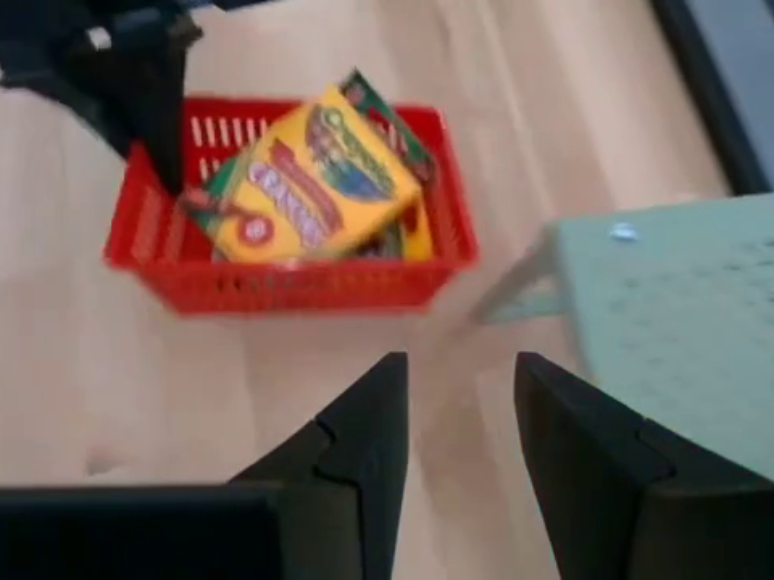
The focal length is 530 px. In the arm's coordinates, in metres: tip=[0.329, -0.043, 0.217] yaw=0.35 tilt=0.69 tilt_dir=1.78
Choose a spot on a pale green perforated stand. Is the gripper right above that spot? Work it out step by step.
Pale green perforated stand: pixel (744, 306)
Spot straight below the gripper: (395, 433)
Offset right in the picture ≈ 0.126 m
Offset up in the picture ≈ 0.041 m
Picture right, in the arm's axes = (cos(yaw), sin(yaw)) = (cos(0.35), sin(0.35)) = (0.939, 0.343)
Picture up, in the arm's axes = (-sin(yaw), cos(yaw)) = (-0.343, 0.939)
Move = offset right × picture right + offset up × picture up = 0.126 × (0.939, 0.343) + 0.041 × (-0.343, 0.939) = (0.104, 0.082) m
Goal = tip + move = (0.329, -0.043) + (0.104, 0.082) = (0.433, 0.039) m
Distance to move = √(0.104² + 0.082²) = 0.132 m
Lined up (within 0.02 m)? 0.132 ≥ 0.02, so no
